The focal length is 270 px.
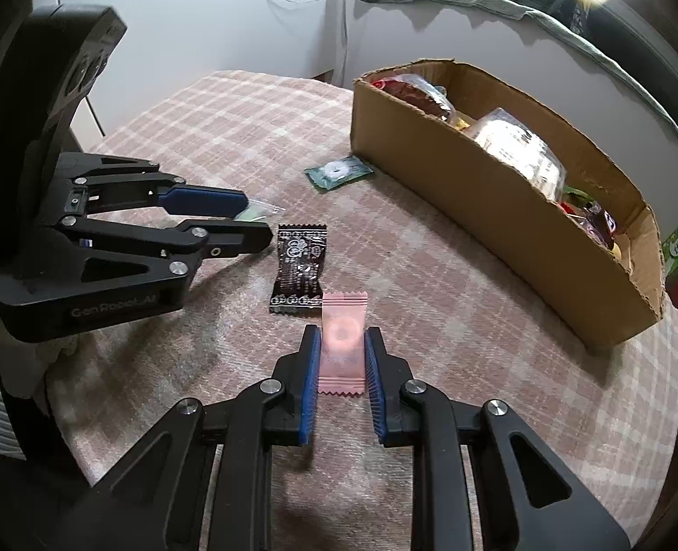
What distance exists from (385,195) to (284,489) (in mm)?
184

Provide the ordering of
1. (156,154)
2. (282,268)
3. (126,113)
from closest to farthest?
(282,268) → (156,154) → (126,113)

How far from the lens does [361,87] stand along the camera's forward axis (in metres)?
0.14

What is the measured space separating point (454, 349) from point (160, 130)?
1.159ft

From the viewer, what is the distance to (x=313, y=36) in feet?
1.54

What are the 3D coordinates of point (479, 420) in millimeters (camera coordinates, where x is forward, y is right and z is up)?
(64, 41, -43)

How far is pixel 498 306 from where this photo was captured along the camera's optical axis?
0.14m

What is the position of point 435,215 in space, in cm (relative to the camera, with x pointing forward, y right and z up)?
(17.2, 6.5, 4.0)

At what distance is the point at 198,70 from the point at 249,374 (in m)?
0.48

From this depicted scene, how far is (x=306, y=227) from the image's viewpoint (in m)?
0.15

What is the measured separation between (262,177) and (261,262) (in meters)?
0.07

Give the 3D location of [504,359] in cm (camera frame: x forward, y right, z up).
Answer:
(12.6, 9.2, -4.7)

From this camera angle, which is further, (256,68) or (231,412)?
(256,68)

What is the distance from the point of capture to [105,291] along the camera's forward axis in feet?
0.20

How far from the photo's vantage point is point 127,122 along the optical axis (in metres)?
0.26

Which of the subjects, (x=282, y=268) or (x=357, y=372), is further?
(x=282, y=268)

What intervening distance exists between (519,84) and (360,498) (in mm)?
713

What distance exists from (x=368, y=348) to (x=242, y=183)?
15.0cm

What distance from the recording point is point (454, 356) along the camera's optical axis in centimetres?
12.8

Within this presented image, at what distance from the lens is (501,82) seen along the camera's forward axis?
0.617ft

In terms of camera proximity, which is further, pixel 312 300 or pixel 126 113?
pixel 126 113

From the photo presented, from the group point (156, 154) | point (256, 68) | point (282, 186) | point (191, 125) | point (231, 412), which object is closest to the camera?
point (231, 412)

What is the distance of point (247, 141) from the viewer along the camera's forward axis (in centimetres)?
21.0
